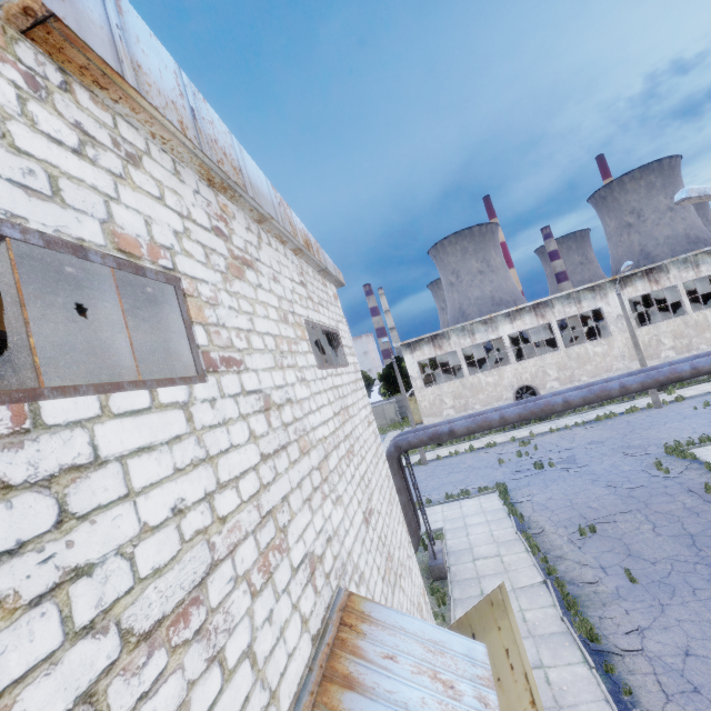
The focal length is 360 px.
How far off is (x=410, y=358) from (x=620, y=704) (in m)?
26.3

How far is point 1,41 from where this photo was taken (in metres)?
2.31

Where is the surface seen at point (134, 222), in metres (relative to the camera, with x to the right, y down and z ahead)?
(-1.88, -1.13, 3.03)

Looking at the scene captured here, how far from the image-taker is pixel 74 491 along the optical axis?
1.92 meters

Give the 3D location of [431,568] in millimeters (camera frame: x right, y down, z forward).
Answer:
(2836, 7929, 13250)

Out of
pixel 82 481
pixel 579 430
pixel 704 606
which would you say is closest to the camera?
pixel 82 481

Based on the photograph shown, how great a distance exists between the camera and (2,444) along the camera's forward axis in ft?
5.49

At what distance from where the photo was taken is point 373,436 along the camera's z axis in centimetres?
1002

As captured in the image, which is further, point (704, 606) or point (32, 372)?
point (32, 372)

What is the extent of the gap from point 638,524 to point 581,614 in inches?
222

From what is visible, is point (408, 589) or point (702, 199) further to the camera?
point (702, 199)

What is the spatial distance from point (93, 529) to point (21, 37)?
10.9 ft

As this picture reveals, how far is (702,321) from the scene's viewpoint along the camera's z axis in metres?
28.4

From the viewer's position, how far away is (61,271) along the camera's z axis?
6.41 m

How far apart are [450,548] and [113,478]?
1599 cm

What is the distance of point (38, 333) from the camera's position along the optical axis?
664 centimetres

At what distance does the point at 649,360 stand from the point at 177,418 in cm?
3661

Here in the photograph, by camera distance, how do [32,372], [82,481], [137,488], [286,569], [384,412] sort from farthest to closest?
[384,412], [32,372], [286,569], [137,488], [82,481]

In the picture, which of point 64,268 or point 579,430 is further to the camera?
point 579,430

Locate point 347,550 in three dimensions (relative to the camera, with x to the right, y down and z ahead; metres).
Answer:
(-0.13, 3.00, 5.47)

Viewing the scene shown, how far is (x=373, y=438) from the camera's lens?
9.94 meters

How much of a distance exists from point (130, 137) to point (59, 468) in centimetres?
306

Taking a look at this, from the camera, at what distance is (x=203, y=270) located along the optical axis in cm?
388
